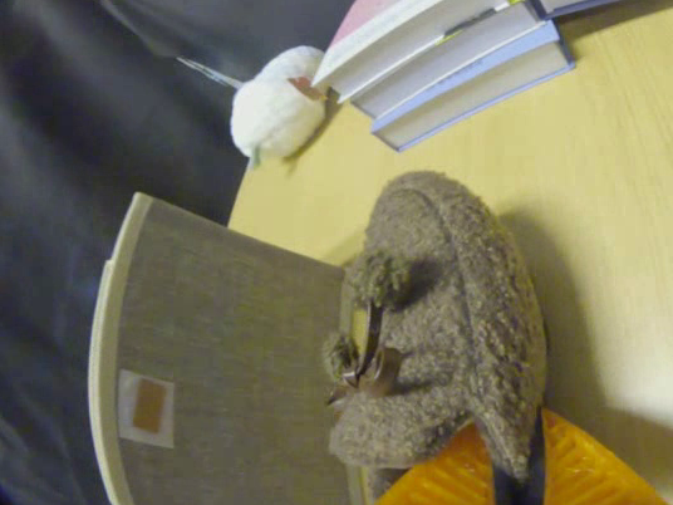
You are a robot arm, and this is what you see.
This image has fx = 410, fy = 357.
As far as I can tell, point <602, 500> is 66 mm from the camera.
The range from the camera to the storage box located at <226, 398> is 233 mm.
The distance between the lens and the white woolly ball located at <276, 114> is 484 mm.
Straight-line distance, point <261, 417> to the storage box located at <226, 398>: 27 mm.
Point <254, 407> sits 242 mm from the camera.
Looking through the camera, point <224, 392> is about 234 mm away.
Relative to point <261, 417>, point <353, 313> is further back by 63 mm.
